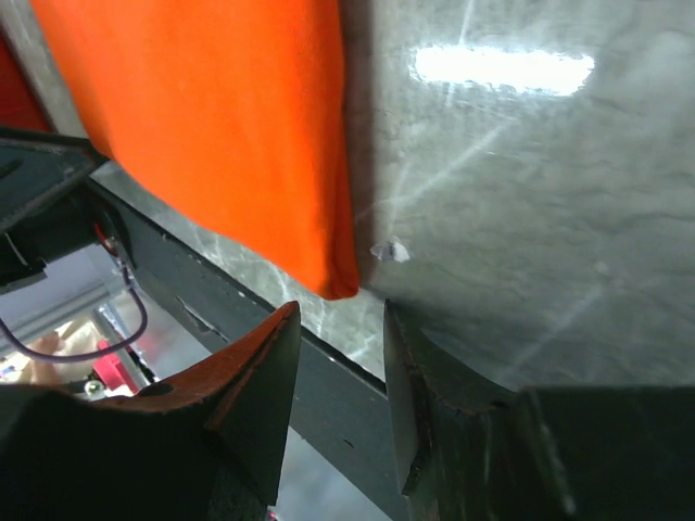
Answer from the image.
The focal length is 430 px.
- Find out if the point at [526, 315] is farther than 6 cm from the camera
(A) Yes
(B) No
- (A)
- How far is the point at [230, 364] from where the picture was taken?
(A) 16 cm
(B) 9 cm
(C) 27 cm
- (B)
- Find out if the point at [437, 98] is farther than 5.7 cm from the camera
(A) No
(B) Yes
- (B)
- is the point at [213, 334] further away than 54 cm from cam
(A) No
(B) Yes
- (A)
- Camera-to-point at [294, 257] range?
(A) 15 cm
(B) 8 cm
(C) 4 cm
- (A)
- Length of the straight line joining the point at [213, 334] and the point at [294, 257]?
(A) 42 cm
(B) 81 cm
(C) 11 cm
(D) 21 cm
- (D)
